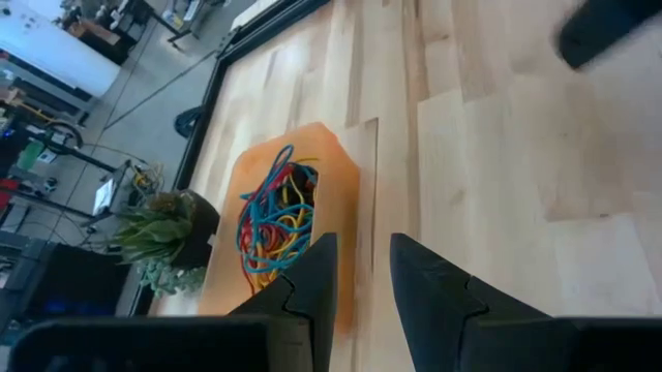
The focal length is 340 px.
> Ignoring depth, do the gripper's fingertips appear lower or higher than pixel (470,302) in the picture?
Higher.
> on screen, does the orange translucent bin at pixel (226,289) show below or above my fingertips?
Below.
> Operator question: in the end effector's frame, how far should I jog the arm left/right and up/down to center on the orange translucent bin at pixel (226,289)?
Left 0.113 m, down 0.142 m.
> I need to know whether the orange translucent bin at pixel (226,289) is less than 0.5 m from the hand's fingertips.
Yes.
